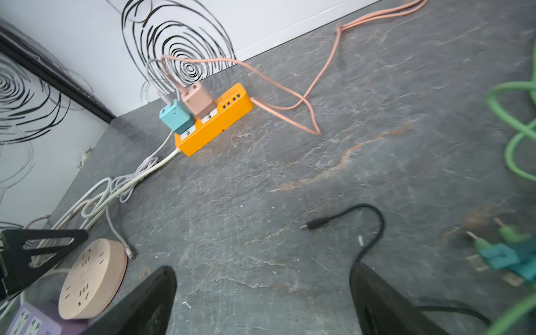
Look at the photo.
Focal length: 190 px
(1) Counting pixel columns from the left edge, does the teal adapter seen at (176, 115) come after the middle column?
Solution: no
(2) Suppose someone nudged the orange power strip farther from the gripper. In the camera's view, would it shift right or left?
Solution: left
